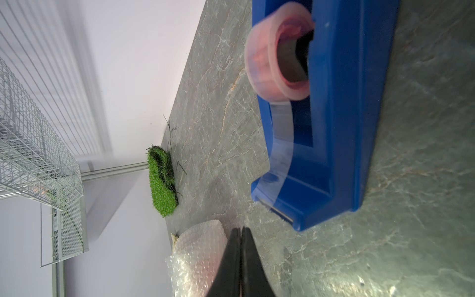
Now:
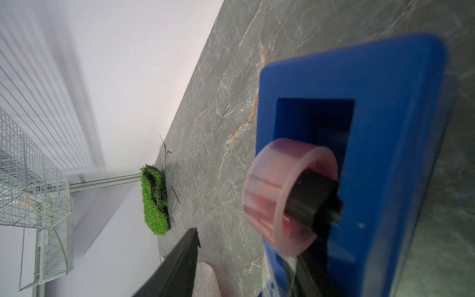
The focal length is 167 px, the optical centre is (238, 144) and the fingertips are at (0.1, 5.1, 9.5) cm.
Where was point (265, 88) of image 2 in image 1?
out of view
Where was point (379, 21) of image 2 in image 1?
out of view
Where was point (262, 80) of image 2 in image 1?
out of view
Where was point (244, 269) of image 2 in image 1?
[249, 205]
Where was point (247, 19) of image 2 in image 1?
out of view
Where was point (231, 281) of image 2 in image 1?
[238, 223]
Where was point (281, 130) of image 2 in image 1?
[270, 10]
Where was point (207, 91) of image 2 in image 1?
[207, 52]
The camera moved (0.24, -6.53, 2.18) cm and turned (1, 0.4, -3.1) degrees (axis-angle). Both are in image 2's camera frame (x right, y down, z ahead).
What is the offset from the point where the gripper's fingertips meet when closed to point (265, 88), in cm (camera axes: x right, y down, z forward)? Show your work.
Match in image 1: out of view, so can't triangulate
Depth ≈ 7.5 cm
Right of the camera = (x − centre x) × depth ÷ focal length = (265 − 238) × 7.5 ÷ 167 = 1.2 cm
Down from the camera = (y − centre y) × depth ÷ focal length = (88 − 144) × 7.5 ÷ 167 = -2.5 cm
From the fingertips = (right, down, depth) − fingertips = (1.2, -2.5, 7.5) − (0.1, 5.1, 9.5) = (1.1, -7.6, -2.0) cm
Is that point where the fingertips would close? no
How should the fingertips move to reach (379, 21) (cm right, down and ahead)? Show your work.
Match in image 1: out of view, so can't triangulate
Depth ≈ 9.3 cm
Right of the camera ≈ 7.9 cm
Down from the camera ≈ -6.4 cm
From the fingertips = (right, down, depth) − fingertips = (7.9, -6.4, 9.3) − (0.1, 5.1, 9.5) = (7.8, -11.5, -0.2) cm
Is that point where the fingertips would close? no
